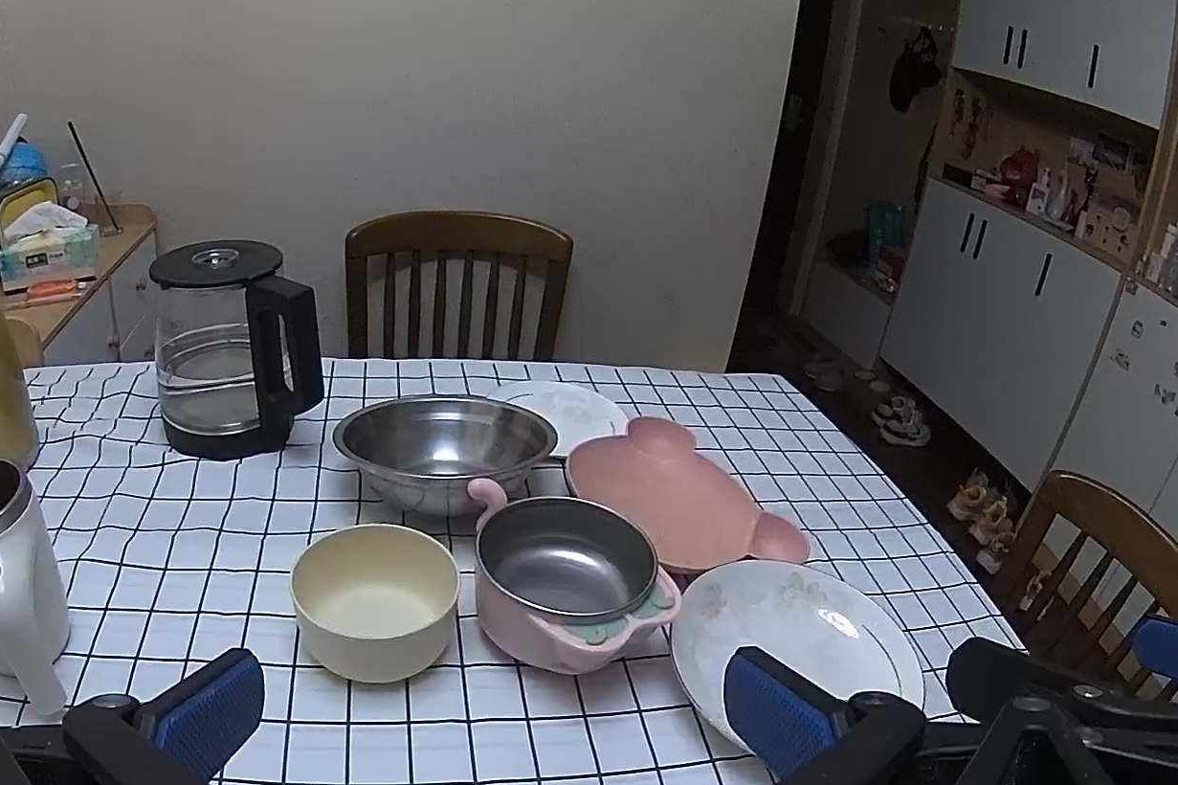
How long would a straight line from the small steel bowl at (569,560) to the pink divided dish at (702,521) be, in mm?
Looks like 164 millimeters.
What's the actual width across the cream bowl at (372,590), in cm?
Around 10.9 centimeters across.
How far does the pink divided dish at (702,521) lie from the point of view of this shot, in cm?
It's 61.6 centimeters away.
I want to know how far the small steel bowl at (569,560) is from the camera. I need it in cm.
I'd say 51.7 centimeters.
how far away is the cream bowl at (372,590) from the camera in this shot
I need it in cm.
49.8 centimeters or so.
